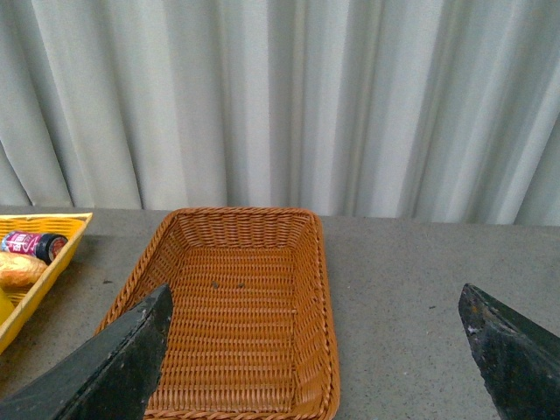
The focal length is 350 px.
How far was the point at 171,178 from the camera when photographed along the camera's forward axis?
669 millimetres

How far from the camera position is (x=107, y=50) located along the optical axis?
1.843ft

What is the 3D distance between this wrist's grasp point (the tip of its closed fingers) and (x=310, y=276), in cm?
36.4

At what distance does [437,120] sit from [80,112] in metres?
0.62

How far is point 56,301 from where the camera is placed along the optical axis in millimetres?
484

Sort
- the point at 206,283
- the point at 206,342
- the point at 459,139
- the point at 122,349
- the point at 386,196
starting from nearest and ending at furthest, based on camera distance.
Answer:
1. the point at 122,349
2. the point at 206,342
3. the point at 206,283
4. the point at 459,139
5. the point at 386,196

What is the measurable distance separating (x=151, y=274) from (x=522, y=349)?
44.9cm

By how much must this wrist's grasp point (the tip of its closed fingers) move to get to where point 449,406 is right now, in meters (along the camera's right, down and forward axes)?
(0.166, 0.176, 0.256)

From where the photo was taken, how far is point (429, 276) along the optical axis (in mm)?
536

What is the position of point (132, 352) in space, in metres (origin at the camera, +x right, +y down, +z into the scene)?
(-0.033, 0.031, 0.078)

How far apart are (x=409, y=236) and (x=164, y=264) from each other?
426mm

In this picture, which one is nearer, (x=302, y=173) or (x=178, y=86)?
(x=178, y=86)

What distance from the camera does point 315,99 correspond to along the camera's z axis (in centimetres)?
60.9

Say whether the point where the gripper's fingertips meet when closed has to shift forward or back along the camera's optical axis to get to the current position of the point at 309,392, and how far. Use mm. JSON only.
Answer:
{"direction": "forward", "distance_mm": 238}

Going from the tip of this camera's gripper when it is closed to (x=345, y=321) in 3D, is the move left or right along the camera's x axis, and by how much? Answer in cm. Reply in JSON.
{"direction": "right", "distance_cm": 7.7}

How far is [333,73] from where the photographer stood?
56.9 centimetres

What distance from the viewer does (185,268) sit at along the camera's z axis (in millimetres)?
528

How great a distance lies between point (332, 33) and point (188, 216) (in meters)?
0.37

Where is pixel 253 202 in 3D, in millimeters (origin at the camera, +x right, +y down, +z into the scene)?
(-54, -23, 700)

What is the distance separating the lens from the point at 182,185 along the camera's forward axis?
670 millimetres

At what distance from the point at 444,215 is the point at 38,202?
32.37 inches

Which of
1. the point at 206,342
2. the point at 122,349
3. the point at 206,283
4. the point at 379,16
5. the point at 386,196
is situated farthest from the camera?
the point at 386,196

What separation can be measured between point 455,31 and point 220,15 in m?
0.37

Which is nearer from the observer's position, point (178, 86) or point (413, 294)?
point (413, 294)

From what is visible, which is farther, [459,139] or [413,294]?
[459,139]

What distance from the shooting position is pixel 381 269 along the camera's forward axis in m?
0.55

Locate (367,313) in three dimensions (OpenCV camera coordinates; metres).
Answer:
(0.117, 0.134, 0.467)
